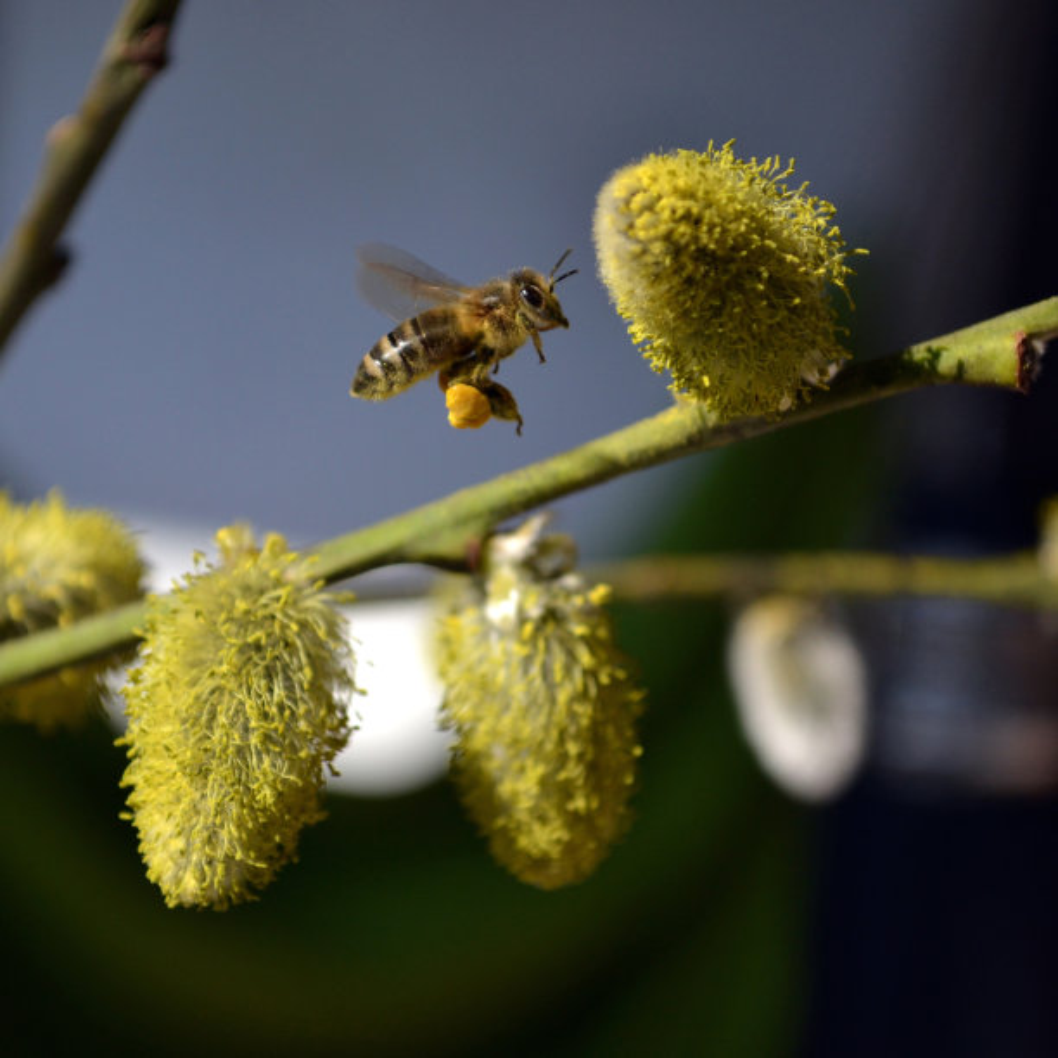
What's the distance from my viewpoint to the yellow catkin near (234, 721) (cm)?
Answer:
Close to 9.6 cm.
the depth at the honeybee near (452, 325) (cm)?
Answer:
The depth is 10.9 cm.
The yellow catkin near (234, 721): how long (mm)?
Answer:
22 mm end to end.
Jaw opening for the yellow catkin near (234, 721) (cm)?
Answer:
It measures about 1.3 cm.
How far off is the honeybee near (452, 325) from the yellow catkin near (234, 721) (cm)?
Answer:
~3.1 cm
